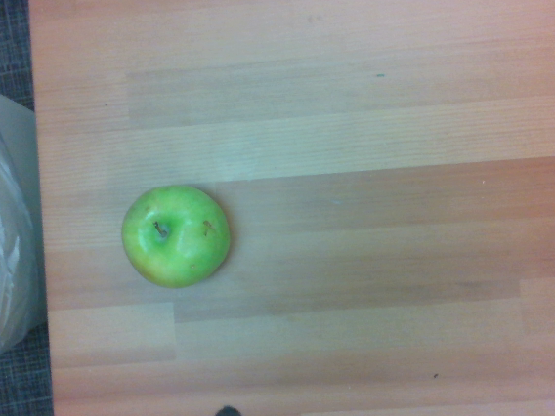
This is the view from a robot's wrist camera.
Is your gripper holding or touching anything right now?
No, your gripper doesn't appear to be holding or touching anything.

Estimate how far from the lens the coffee table at <362, 122> is.
442 millimetres

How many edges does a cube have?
Twelve edges

Estimate depth: the spot at pixel <430, 385>.
434 millimetres

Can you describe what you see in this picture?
A green apple sits on a light wooden surface, with a whitish, plastic-like object and dark patterned flooring partly visible at the left edge.

